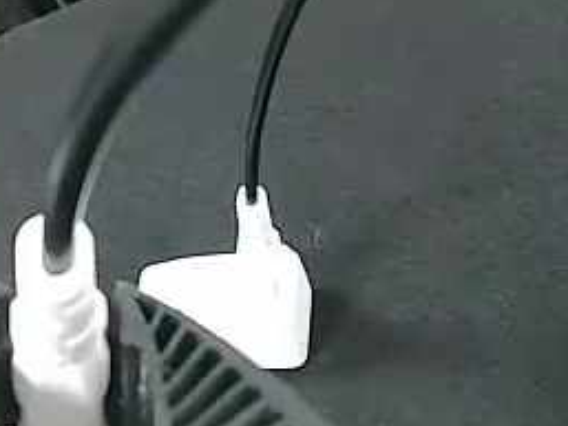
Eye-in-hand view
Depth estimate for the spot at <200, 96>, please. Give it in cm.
Along the camera's viewing axis, the spot at <200, 96> is 36.5 cm out.
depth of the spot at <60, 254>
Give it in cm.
The spot at <60, 254> is at a depth of 11.4 cm.
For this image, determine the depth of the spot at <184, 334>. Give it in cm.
The spot at <184, 334> is at a depth of 12.1 cm.
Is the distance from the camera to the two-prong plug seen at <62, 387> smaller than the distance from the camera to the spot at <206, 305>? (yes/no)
Yes
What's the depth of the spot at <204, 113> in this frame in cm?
The spot at <204, 113> is at a depth of 35.8 cm.
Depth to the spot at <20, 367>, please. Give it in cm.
The scene depth at the spot at <20, 367> is 12.2 cm.
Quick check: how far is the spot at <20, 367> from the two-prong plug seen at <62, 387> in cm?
The 3D distance between the spot at <20, 367> and the two-prong plug seen at <62, 387> comes to 0.6 cm.
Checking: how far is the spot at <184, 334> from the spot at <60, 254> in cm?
Straight-line distance, the spot at <184, 334> to the spot at <60, 254>: 1.8 cm.
